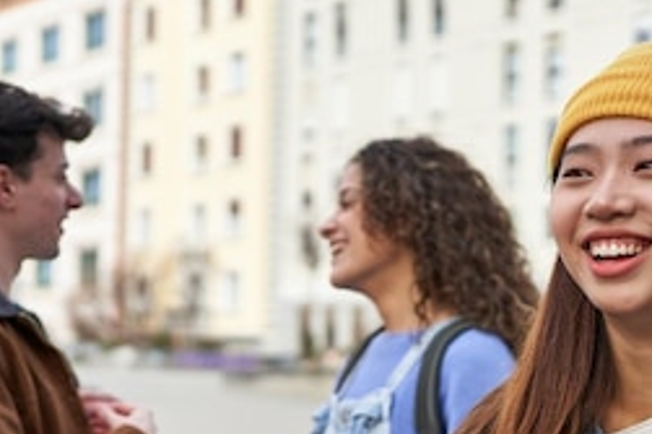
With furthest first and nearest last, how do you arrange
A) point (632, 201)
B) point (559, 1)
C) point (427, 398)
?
point (559, 1) > point (427, 398) > point (632, 201)

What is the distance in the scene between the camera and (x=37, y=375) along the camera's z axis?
3439mm

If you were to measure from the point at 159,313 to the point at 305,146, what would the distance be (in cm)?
949

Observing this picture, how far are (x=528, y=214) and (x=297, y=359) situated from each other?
9352 mm

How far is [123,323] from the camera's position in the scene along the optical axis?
6232 cm

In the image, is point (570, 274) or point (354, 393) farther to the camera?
point (354, 393)

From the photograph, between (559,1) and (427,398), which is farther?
(559,1)

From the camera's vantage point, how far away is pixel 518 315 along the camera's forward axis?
3.93 m

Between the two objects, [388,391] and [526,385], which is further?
[388,391]

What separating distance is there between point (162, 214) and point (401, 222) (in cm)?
6065

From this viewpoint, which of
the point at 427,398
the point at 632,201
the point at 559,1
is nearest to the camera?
the point at 632,201

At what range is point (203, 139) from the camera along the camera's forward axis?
62094mm

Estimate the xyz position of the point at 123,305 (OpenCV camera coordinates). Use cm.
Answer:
(-754, 328, 6261)

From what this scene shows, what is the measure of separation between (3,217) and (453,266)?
1034mm

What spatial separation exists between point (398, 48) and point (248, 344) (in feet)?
41.2

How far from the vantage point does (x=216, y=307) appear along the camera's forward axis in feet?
201

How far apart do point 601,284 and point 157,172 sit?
6273 centimetres

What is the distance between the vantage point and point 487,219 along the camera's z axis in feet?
13.3

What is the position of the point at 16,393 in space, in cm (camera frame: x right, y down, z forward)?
(-62, 35, 336)

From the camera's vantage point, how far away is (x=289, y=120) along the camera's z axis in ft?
190

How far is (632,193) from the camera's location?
2.30 meters

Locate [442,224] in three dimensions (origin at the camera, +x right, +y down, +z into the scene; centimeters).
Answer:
(27, 2, 397)

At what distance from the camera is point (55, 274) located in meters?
69.5
